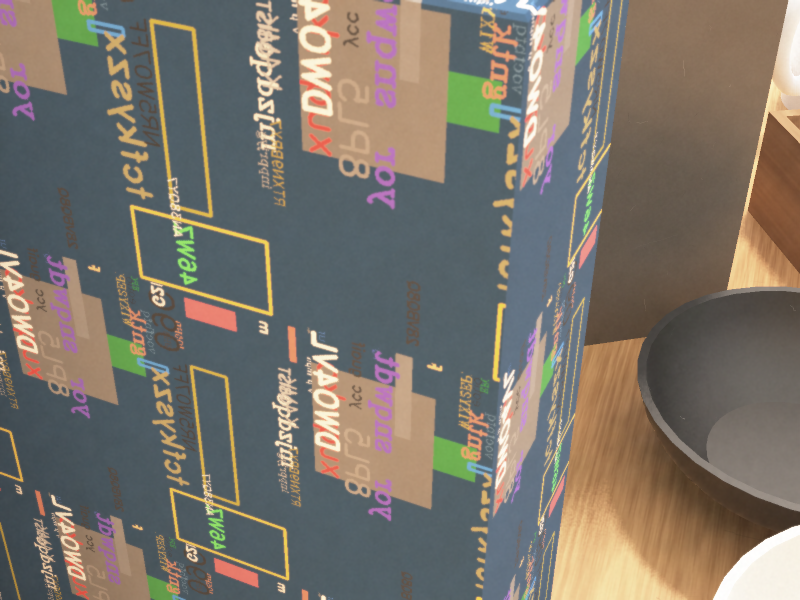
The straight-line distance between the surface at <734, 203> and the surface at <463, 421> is 26 cm.
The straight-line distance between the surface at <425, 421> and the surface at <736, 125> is 25 cm.
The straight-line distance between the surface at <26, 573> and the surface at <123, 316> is 11 cm.
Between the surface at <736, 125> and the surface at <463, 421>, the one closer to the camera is the surface at <463, 421>.
